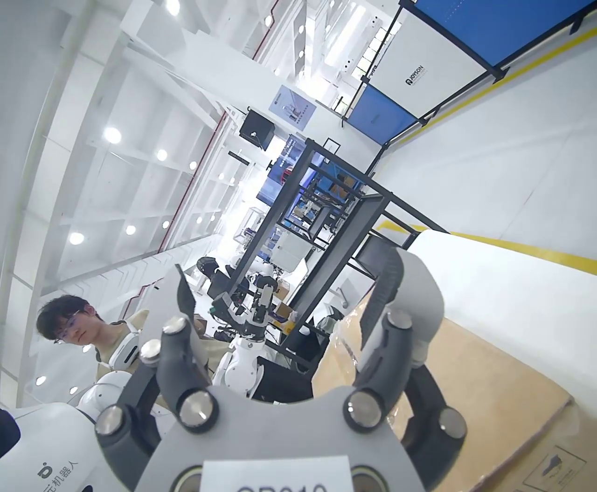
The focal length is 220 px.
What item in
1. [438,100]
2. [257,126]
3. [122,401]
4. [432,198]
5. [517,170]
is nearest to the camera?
[122,401]

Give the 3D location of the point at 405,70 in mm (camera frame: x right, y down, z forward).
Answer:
(1371, -2123, 2611)

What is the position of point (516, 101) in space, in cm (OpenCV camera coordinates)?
(174.0, -111.6, 157.5)

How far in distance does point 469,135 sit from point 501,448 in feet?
8.576

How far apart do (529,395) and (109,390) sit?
2.298ft

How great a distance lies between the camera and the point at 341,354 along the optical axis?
399mm

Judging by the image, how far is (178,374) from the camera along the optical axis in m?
0.066

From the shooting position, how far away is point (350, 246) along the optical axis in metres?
0.875

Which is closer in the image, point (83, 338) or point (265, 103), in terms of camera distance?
point (83, 338)

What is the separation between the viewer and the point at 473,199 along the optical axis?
4.937 feet

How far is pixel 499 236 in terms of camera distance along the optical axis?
1175mm

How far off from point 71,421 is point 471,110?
10.924 feet

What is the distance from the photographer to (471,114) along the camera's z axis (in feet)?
6.925

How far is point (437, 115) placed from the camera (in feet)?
9.719

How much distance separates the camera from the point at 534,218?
1033mm

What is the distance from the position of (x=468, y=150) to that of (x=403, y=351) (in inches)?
97.44

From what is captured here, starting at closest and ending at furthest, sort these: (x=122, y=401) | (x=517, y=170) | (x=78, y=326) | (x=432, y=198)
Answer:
(x=122, y=401), (x=78, y=326), (x=517, y=170), (x=432, y=198)

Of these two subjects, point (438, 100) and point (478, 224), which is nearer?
point (478, 224)

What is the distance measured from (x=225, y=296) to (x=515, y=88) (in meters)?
2.692

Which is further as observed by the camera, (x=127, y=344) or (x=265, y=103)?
(x=265, y=103)

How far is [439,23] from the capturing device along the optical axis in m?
1.838

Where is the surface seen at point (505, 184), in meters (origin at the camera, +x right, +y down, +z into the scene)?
(1.309, -0.368, 1.311)

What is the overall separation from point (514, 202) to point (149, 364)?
1721 mm
